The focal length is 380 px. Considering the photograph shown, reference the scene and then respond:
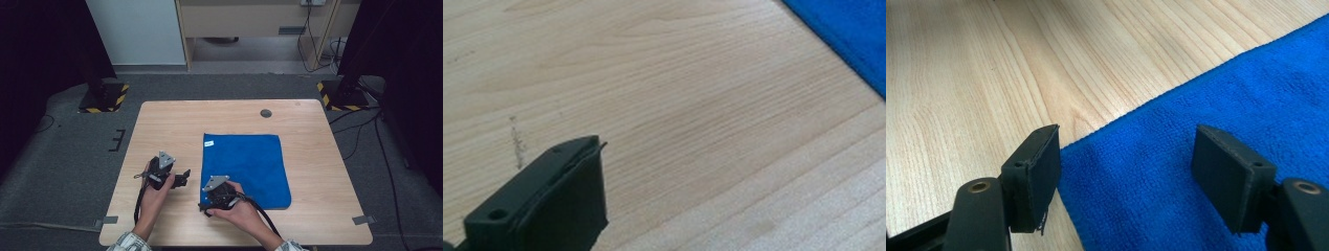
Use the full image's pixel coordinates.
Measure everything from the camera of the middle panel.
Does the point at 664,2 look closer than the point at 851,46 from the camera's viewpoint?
No

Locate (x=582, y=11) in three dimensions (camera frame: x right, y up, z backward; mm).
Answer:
(-44, 63, -219)

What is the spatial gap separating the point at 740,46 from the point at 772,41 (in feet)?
0.054

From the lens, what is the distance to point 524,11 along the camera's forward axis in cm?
22.8

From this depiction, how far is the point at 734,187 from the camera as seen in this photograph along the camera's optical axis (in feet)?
0.465

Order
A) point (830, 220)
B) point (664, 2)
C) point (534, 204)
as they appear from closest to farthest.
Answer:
point (534, 204) < point (830, 220) < point (664, 2)

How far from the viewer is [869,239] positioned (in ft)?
0.394

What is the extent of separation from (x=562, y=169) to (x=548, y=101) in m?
0.110

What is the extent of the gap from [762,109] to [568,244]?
0.104m

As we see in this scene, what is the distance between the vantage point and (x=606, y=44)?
200 mm

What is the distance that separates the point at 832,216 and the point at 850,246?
0.038 feet

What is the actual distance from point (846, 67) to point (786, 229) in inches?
3.24

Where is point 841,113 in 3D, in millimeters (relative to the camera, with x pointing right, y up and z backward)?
(74, 5, -150)

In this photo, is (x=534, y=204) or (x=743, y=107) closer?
(x=534, y=204)

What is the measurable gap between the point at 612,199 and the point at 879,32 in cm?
14.4

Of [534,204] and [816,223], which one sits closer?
[534,204]

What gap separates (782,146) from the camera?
0.147m

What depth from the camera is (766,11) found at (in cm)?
19.4

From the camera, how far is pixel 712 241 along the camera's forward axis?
132 millimetres

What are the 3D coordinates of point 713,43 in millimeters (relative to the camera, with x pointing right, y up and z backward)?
(25, 41, -187)

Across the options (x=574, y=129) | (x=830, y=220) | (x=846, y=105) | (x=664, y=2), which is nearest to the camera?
(x=830, y=220)

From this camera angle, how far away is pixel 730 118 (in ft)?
0.524

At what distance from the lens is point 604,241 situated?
140 millimetres
